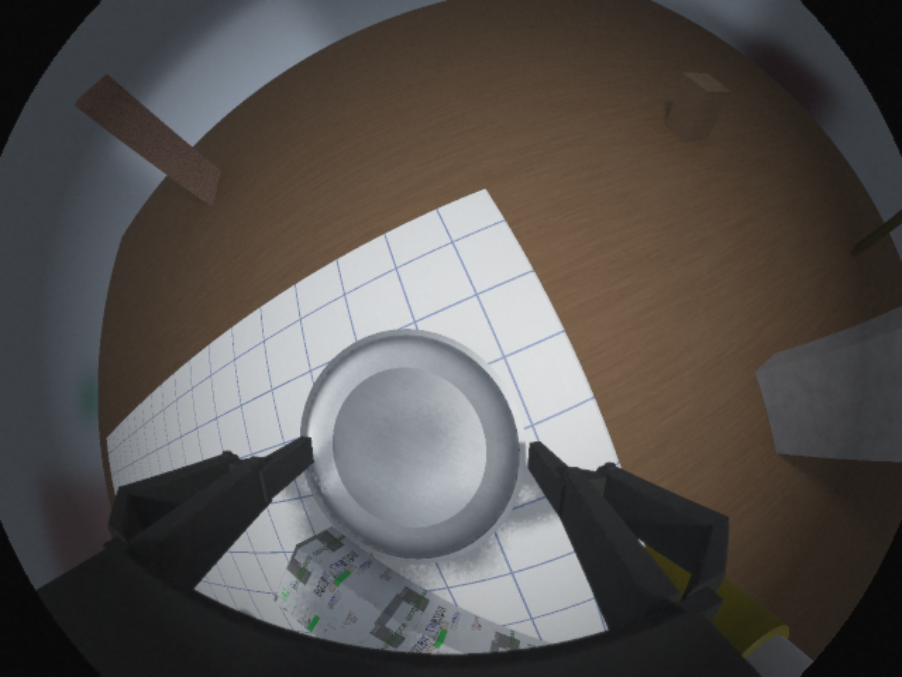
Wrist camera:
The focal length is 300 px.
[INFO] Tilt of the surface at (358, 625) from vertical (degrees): 90 degrees
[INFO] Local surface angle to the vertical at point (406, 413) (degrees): 90 degrees
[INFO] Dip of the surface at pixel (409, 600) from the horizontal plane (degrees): 90 degrees
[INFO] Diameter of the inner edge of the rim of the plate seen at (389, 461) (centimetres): 14.5cm
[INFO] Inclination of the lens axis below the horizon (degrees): 72 degrees
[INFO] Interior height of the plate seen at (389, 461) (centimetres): 0.9cm
